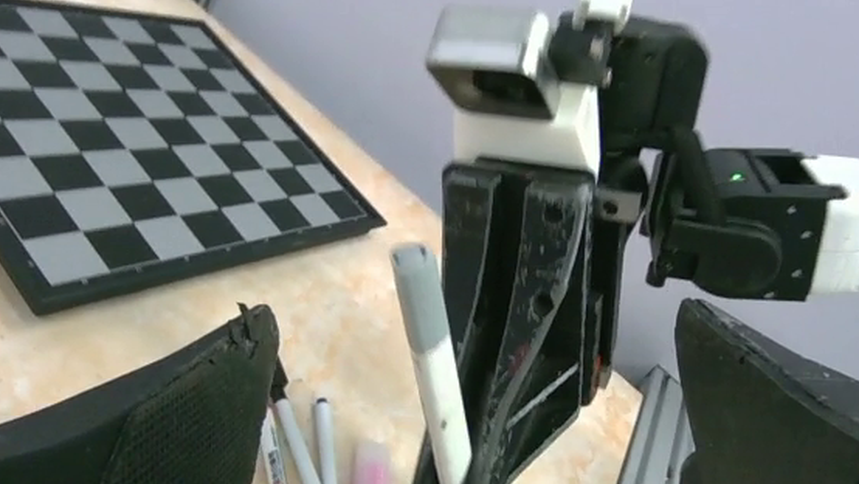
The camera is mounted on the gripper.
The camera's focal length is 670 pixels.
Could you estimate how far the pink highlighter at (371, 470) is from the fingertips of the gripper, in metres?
0.320 m

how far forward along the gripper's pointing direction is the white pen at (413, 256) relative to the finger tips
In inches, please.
1.1 in

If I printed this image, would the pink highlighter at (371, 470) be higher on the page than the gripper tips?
no

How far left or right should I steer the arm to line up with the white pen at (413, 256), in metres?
left: 0.018 m

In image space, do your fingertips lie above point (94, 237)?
no

